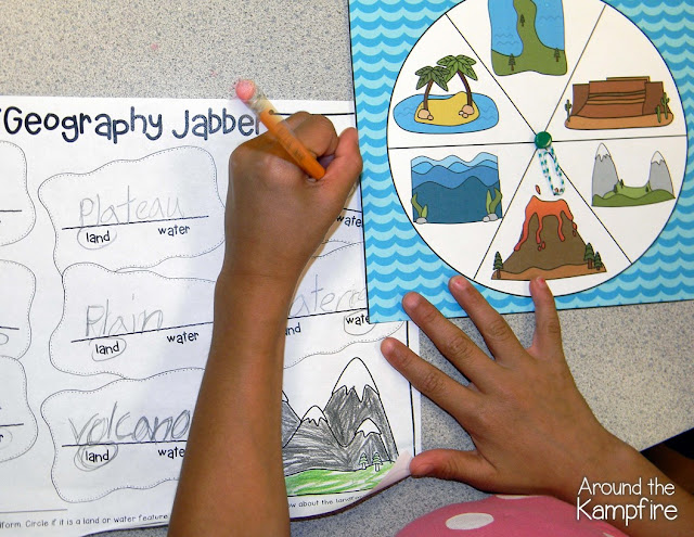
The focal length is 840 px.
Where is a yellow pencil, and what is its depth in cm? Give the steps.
Location: (278, 127)
Endpoints: (239, 80), (320, 178)
Apparent size = √((320 - 239)² + (178 - 80)²) = 127 px
Real size ≈ 6.4 cm
Depth = focal length × real size / apparent size = 840 × 6.4 / 127 = 42.3 cm
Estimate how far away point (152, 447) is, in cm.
46.7
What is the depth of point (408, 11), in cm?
49.0
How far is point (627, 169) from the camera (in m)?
0.50
